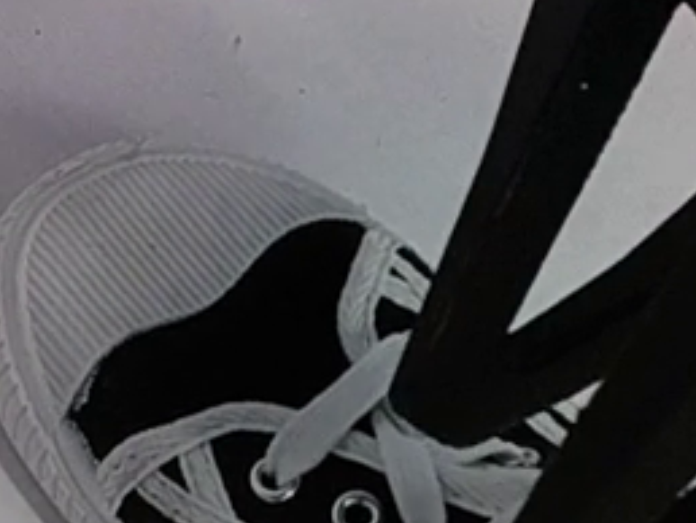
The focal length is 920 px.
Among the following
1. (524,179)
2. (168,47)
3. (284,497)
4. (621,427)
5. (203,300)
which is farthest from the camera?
(168,47)

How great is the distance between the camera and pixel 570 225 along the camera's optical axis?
266 mm

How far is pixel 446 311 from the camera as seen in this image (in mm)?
110

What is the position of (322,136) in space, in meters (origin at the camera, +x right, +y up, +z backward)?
(-0.007, 0.035, -0.254)

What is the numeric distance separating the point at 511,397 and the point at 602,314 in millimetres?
17

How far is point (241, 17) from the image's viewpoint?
0.881ft

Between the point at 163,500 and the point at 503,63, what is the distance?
0.19 meters

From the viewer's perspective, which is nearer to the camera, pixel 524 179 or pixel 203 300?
pixel 524 179

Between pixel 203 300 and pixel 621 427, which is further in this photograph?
pixel 203 300

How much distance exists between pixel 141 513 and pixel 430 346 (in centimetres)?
7.0

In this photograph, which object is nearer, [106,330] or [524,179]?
[524,179]

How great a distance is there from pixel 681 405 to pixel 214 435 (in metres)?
0.10

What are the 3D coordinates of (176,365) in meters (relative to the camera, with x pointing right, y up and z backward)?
(-0.032, -0.019, -0.167)

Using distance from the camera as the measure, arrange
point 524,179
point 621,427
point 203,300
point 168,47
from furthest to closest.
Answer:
point 168,47 → point 203,300 → point 524,179 → point 621,427

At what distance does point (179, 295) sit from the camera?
175 millimetres

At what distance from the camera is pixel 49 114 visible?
0.23m

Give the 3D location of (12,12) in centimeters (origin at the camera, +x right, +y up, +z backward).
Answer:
(-9.7, 7.2, -24.7)

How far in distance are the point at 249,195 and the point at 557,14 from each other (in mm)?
104

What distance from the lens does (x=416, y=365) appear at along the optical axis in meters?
0.11

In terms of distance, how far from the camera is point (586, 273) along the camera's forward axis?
260 millimetres

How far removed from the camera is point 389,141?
261mm

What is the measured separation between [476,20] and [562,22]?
209 millimetres

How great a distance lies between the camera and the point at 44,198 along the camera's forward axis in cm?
17.8
